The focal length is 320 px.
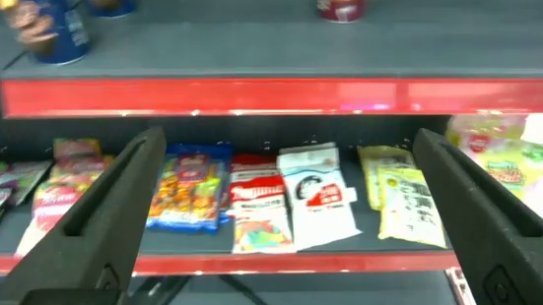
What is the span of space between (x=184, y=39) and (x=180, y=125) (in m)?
0.390

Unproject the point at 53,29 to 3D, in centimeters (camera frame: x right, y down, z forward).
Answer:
(-23.9, -13.6, 35.0)

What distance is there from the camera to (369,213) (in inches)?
28.35

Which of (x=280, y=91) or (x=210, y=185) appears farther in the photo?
(x=210, y=185)

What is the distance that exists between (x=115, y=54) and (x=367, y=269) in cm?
60.9

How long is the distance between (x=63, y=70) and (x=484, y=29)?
0.543 meters

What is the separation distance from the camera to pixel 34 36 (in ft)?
1.145

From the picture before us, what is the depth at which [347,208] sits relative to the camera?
0.695 m

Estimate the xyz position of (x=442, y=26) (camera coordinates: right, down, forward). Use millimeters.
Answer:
(240, -177, 454)

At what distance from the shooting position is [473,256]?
0.308 ft

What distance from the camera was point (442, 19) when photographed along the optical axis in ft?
1.547

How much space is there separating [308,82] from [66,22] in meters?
0.279

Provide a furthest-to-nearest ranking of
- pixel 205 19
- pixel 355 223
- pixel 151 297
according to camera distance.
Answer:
pixel 151 297, pixel 355 223, pixel 205 19

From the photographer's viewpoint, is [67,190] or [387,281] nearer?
[67,190]

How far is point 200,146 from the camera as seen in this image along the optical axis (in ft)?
2.639

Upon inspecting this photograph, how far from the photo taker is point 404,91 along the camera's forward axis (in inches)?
14.20

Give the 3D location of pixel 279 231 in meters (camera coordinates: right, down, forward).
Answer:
(0.016, 0.164, 0.668)

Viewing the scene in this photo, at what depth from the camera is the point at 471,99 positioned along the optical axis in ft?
1.205

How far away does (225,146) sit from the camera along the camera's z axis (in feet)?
2.675

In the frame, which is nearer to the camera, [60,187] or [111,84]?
[111,84]

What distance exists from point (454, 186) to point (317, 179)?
0.623 metres

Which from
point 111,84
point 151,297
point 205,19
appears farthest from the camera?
point 151,297

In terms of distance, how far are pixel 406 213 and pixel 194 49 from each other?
55.1 cm
